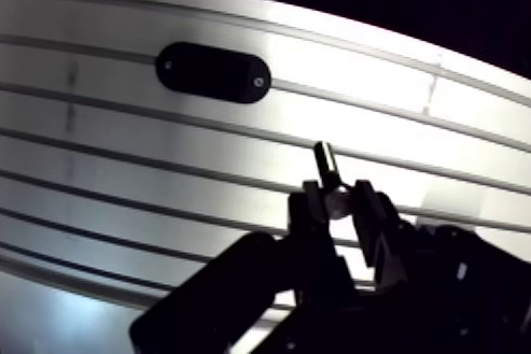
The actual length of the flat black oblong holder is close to 107mm.
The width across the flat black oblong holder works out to 45mm.
